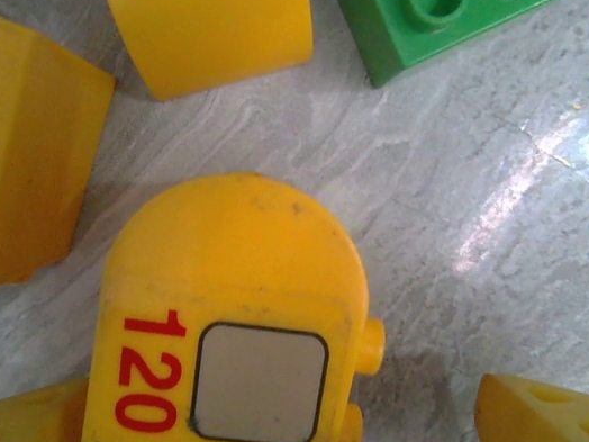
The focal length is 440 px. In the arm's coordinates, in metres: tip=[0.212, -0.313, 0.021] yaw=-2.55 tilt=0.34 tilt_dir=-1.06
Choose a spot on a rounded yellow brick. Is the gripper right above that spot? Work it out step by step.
Rounded yellow brick: at (229, 269)
Going straight down, the gripper lands at: (291, 401)
Error right in the picture ≈ -0.009 m
Error up in the picture ≈ 0.033 m
Picture right, in the arm's axes = (cos(yaw), sin(yaw)) = (cos(-2.55), sin(-2.55)) = (-0.830, -0.558)
Picture up, in the arm's axes = (-sin(yaw), cos(yaw)) = (0.558, -0.830)
Move = error right · picture right + error up · picture up = -0.009 · (-0.830, -0.558) + 0.033 · (0.558, -0.830) = (0.026, -0.022) m
Target = tip + move = (0.212, -0.313) + (0.026, -0.022) = (0.238, -0.335) m
Length of the move = √(0.026² + (-0.022)²) = 0.034 m
Lined up (within 0.02 m)? 0.034 ≥ 0.02, so no
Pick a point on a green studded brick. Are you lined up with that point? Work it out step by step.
Green studded brick: at (443, 10)
Going straight down, the gripper lands at: (291, 401)
Error right in the picture ≈ 0.024 m
Error up in the picture ≈ 0.072 m
Picture right, in the arm's axes = (cos(yaw), sin(yaw)) = (cos(-2.55), sin(-2.55)) = (-0.830, -0.558)
Picture up, in the arm's axes = (-sin(yaw), cos(yaw)) = (0.558, -0.830)
Move = error right · picture right + error up · picture up = 0.024 · (-0.830, -0.558) + 0.072 · (0.558, -0.830) = (0.020, -0.073) m
Target = tip + move = (0.212, -0.313) + (0.020, -0.073) = (0.232, -0.386) m
Length of the move = √(0.020² + (-0.073)²) = 0.076 m
Lined up (within 0.02 m)? 0.076 ≥ 0.02, so no
